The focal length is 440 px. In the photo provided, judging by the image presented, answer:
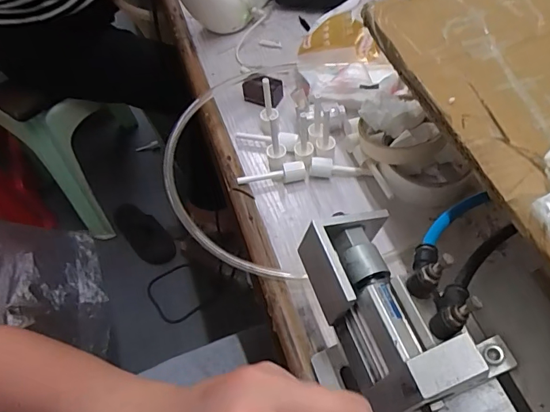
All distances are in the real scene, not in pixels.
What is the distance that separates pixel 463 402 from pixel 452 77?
0.686ft

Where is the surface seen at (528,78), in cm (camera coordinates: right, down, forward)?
(16.6, -8.4, 27.9)

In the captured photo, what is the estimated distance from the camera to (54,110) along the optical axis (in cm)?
93.5

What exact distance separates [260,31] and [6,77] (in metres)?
0.638

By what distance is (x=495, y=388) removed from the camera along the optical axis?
26.3 cm

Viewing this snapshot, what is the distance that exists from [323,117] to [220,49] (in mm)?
192

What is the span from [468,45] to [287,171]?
0.186 meters

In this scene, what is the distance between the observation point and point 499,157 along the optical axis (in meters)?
0.245

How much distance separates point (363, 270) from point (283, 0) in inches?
17.37

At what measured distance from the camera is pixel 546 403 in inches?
9.80

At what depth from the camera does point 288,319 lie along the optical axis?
0.341 meters

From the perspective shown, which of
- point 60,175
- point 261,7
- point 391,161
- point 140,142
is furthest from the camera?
point 140,142

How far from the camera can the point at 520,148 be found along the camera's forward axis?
0.244m

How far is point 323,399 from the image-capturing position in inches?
7.33

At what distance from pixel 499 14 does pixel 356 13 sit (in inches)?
7.29

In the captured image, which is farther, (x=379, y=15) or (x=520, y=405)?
(x=379, y=15)

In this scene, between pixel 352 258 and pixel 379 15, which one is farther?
pixel 379 15

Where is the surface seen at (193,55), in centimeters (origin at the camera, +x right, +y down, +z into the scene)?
(-9.7, -18.1, 53.4)

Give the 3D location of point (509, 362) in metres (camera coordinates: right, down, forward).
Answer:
(0.139, 0.093, 0.254)

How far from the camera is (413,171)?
412mm

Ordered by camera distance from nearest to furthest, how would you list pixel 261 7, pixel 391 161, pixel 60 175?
pixel 391 161, pixel 261 7, pixel 60 175

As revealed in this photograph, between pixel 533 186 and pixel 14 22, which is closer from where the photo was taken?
pixel 533 186

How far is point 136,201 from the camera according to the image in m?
1.450
